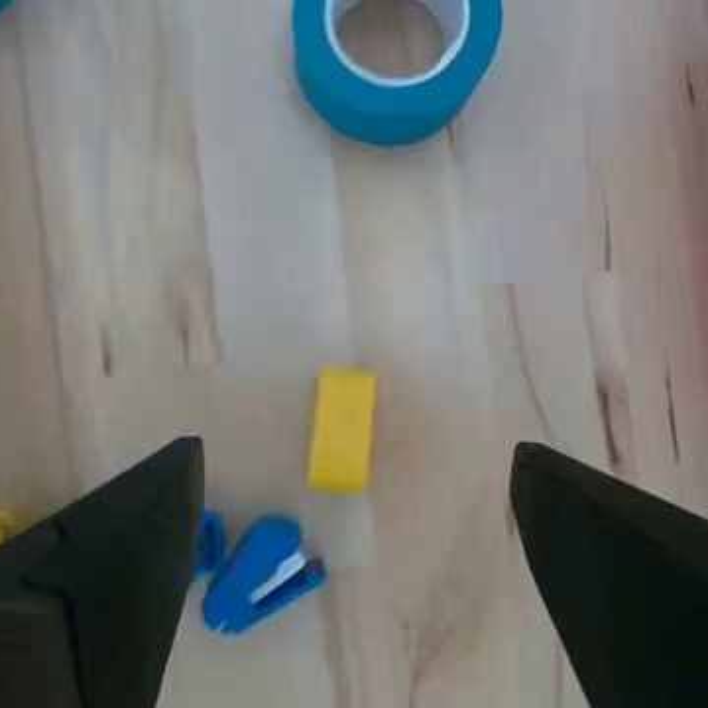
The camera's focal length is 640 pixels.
Which direction, right or left, in the image should the blue stapler @ [258, 573] be carried to place it onto the tape @ [396, 58]?
A. left
B. right
B
If the tape @ [396, 58] were nudged slightly rightward in the image, would it get farther sideways from the blue stapler @ [258, 573]?
A. yes
B. no
A
